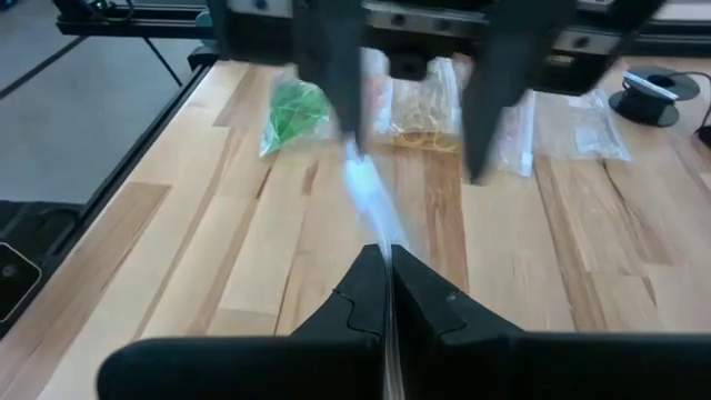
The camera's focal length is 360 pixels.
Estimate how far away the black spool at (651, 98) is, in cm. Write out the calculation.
Real span ≈ 6.6 cm
Edges: (636, 122), (672, 70)
Span in pixels = √((672 - 636)² + (122 - 70)²) = 63 px
Distance = focal length × real span / span in pixels = 360 × 6.6 / 63 = 37.7 cm
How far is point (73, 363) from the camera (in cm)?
23.3
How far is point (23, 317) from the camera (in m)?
0.26
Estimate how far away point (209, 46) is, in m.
0.51
